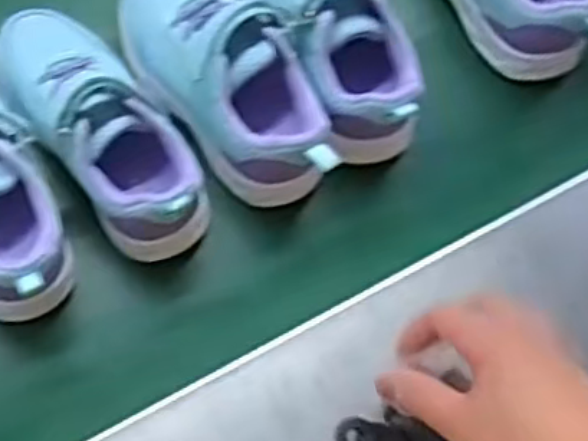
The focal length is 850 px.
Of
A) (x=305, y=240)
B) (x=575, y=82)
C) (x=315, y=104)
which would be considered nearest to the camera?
(x=315, y=104)

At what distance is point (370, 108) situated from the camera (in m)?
0.525

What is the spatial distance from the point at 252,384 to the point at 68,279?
12.6cm

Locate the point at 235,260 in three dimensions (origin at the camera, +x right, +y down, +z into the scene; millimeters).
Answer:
(-41, 27, 572)

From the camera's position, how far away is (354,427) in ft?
1.505

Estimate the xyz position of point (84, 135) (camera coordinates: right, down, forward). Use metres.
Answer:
(-0.120, -0.049, 0.473)

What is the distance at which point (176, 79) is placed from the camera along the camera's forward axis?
1.759ft

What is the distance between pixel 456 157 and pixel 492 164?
0.022 metres

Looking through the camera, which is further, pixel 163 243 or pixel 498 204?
pixel 498 204

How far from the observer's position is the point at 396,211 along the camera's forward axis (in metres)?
0.595

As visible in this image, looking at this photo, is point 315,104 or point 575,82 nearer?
point 315,104

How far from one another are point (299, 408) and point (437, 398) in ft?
0.317

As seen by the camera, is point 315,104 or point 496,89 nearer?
point 315,104

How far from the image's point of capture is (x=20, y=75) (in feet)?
1.674

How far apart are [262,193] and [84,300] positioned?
5.23 inches

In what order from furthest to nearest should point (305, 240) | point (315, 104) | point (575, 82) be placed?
point (575, 82) > point (305, 240) > point (315, 104)

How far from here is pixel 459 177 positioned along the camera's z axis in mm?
592

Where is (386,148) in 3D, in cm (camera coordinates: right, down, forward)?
(5.7, -4.7, 57.7)

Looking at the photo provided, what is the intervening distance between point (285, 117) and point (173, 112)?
74 mm

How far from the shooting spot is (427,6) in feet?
2.113

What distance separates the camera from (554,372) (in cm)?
39.4

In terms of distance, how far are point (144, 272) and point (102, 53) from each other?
0.144m

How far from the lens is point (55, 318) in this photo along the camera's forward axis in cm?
51.8
